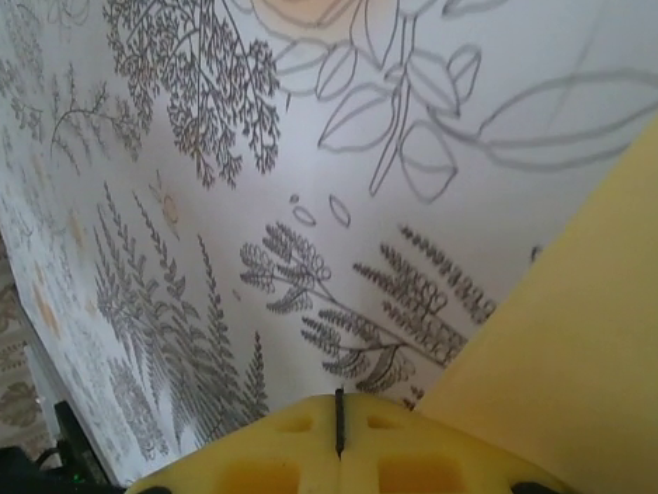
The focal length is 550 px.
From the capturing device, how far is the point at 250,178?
0.104m

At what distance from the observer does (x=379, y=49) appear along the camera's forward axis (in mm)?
68

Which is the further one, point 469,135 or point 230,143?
point 230,143

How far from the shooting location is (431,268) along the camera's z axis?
73mm

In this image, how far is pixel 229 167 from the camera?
0.109 metres

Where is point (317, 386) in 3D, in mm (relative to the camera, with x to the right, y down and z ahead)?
(-2, 27, 107)

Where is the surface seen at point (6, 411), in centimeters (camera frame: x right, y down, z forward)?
(-39.8, 20.3, 68.7)

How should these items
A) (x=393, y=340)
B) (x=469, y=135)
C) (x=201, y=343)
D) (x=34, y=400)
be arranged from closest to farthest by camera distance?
(x=469, y=135) → (x=393, y=340) → (x=201, y=343) → (x=34, y=400)

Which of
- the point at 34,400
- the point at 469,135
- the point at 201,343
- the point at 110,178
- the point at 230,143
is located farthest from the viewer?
the point at 34,400

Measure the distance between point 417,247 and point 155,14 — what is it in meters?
0.082

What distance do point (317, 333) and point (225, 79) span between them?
0.050 meters

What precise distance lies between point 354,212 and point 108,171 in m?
0.124

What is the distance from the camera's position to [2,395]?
676mm

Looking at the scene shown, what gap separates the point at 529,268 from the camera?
0.060 meters

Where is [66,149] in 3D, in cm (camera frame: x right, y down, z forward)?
(-10.5, -3.9, 21.7)

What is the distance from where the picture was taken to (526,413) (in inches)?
2.62

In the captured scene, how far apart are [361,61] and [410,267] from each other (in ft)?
0.094

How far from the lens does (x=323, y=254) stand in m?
0.092

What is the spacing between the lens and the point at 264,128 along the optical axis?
95 mm

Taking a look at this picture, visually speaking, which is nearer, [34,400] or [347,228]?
[347,228]

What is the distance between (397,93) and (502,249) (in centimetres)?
2.3

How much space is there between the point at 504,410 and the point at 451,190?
0.029m

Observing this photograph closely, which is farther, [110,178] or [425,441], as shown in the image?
[110,178]
